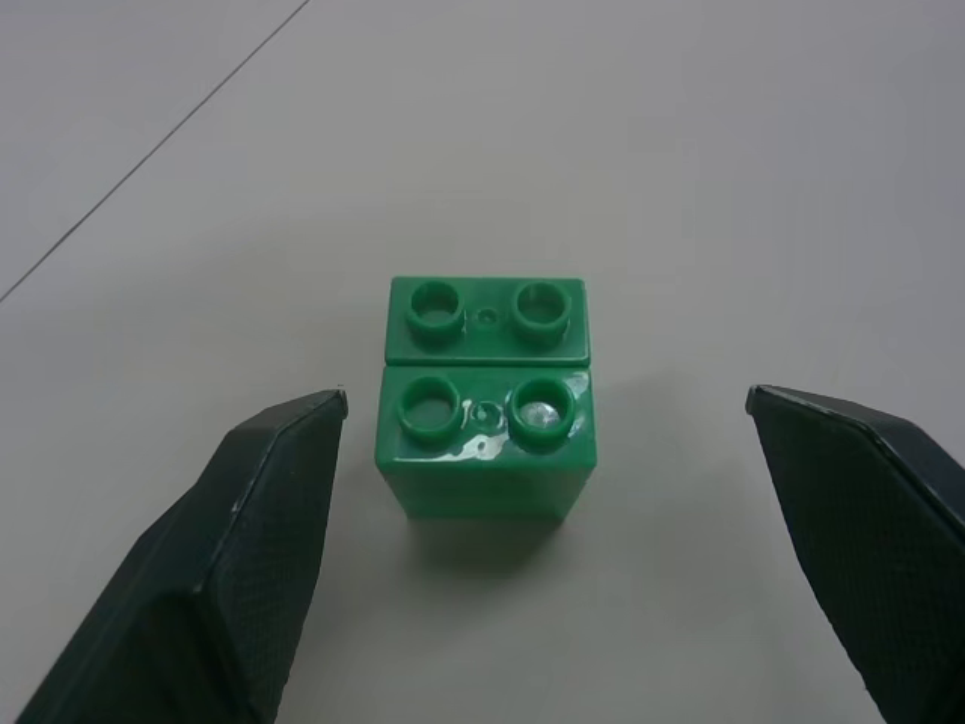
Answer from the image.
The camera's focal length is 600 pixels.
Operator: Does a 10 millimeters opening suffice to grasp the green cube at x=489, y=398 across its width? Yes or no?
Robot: No.
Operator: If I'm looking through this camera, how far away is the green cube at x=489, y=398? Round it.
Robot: Roughly 10 centimeters.
